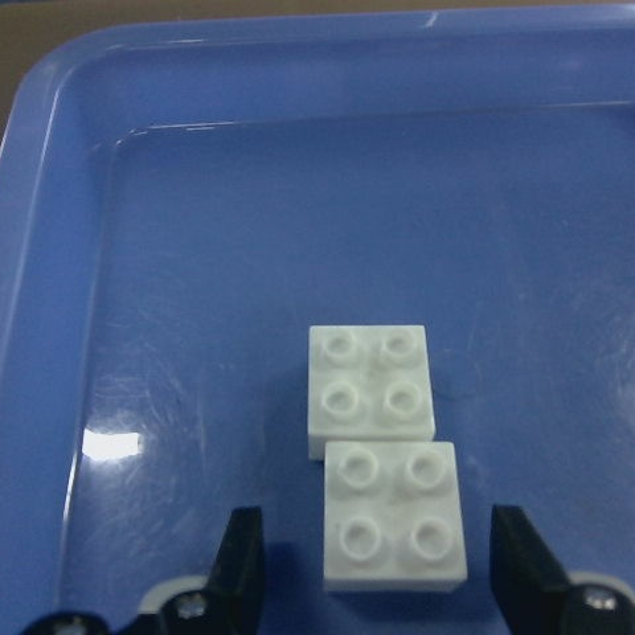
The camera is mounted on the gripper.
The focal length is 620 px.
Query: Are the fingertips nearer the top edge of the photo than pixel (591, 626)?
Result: Yes.
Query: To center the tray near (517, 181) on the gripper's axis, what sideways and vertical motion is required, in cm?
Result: Move 5.7 centimetres right and 10.0 centimetres up.
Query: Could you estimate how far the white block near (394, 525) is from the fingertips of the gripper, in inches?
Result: I estimate 0.8 inches.
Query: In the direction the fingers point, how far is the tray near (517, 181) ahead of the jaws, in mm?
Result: About 77 millimetres.
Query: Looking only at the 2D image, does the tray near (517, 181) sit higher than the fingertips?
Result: Yes.
